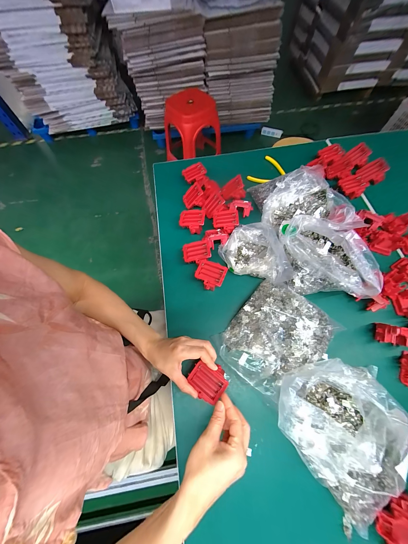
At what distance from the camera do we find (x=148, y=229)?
56.95 inches

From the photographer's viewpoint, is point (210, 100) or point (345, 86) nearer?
point (210, 100)

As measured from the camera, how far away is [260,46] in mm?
1294

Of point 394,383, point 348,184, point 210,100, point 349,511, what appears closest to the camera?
point 349,511

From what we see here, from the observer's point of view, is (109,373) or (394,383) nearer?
(109,373)

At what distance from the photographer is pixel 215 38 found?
1264mm

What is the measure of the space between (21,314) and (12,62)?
217.2cm

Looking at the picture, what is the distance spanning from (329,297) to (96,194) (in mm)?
1834

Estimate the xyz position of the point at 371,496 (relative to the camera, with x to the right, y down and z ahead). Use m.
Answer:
(0.246, 0.329, 0.278)

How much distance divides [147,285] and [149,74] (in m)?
1.493

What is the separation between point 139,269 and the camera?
1.355 m

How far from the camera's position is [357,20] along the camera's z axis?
144.7 cm

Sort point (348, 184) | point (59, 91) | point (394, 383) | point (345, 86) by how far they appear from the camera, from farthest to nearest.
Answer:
1. point (345, 86)
2. point (59, 91)
3. point (348, 184)
4. point (394, 383)

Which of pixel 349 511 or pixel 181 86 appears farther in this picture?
pixel 181 86

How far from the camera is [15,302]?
202 millimetres

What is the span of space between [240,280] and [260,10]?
1.886 meters

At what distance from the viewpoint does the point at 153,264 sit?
133.1 centimetres

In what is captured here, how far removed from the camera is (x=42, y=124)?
1.671 meters

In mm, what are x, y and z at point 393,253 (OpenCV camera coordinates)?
(472, -47, 472)

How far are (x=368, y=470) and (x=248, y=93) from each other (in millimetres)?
2115

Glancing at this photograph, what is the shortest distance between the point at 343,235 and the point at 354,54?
7.901ft

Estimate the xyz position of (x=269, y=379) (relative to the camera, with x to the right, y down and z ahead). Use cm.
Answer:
(12.9, 21.2, 37.5)

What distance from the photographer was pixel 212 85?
1465 millimetres
